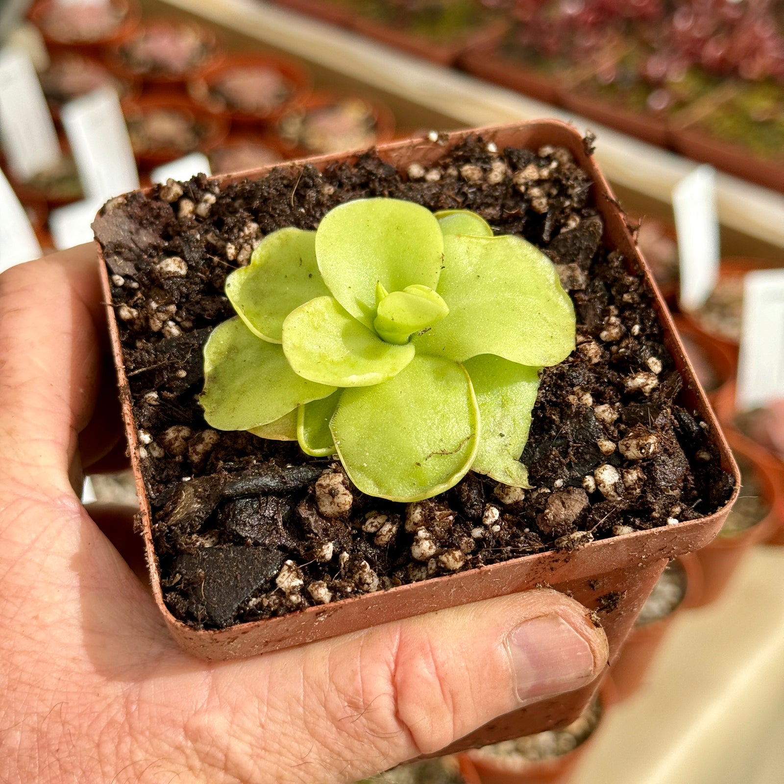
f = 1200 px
Question: The orange plastic pot at (484, 582) width?
Options: 4 inches | 9 inches | 6 inches
Answer: 4 inches

Question: Depth to the succulent-like rosette, please.
Options: 8 inches | 5 inches
Answer: 8 inches

Question: Planning a pinch grasp: is the succulent-like rosette narrower than the 1 inch finger gap?
Options: Yes | No
Answer: No

